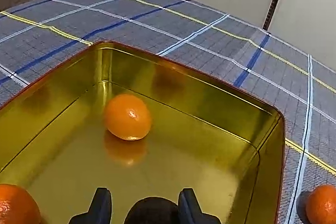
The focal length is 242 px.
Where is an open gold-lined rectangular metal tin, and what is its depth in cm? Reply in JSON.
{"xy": [185, 86], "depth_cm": 20.8}
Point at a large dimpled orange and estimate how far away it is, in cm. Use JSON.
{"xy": [7, 217], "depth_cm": 11.0}
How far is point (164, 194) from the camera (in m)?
0.170
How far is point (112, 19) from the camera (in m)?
0.374
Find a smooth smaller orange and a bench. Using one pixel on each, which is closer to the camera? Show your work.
Smooth smaller orange: at (127, 116), depth ≈ 18.0 cm
Bench: at (185, 24), depth ≈ 39.7 cm
Comparison: 18.0 < 39.7
Answer: smooth smaller orange
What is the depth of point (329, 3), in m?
0.522
